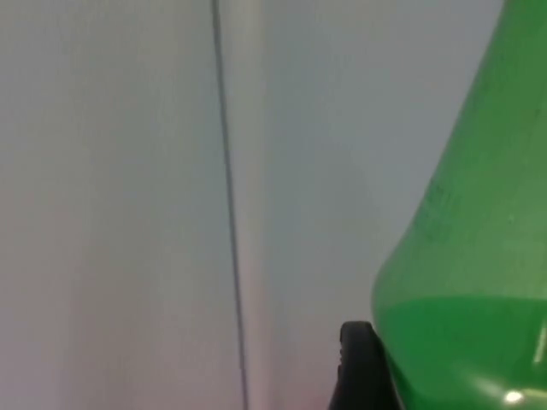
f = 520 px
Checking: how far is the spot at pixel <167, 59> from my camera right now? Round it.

roughly 10in

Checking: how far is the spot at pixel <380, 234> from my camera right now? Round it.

roughly 11in

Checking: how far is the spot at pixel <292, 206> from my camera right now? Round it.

roughly 11in

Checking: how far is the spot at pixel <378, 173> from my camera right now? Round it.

roughly 11in

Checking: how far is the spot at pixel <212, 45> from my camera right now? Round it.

roughly 10in

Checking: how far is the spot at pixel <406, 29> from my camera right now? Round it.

roughly 10in

